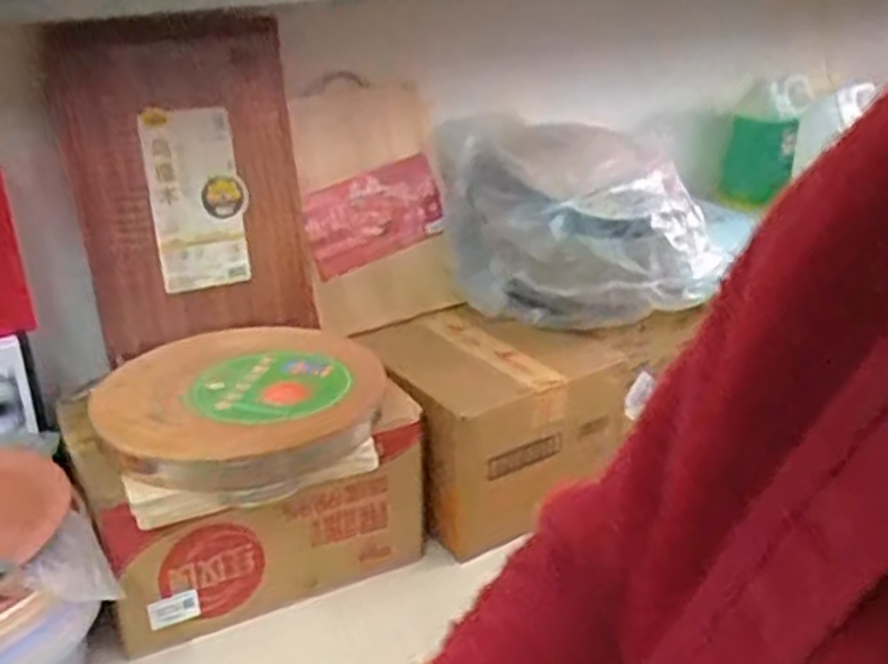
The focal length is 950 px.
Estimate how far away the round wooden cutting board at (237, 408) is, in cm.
120.2
